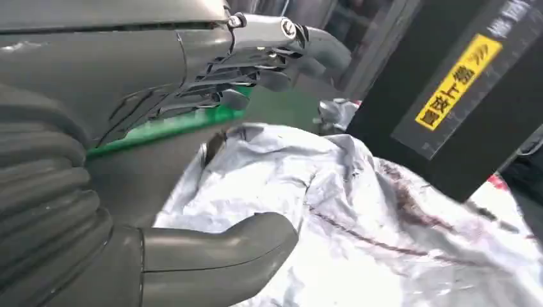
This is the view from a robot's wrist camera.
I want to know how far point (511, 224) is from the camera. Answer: About 34.4 cm.
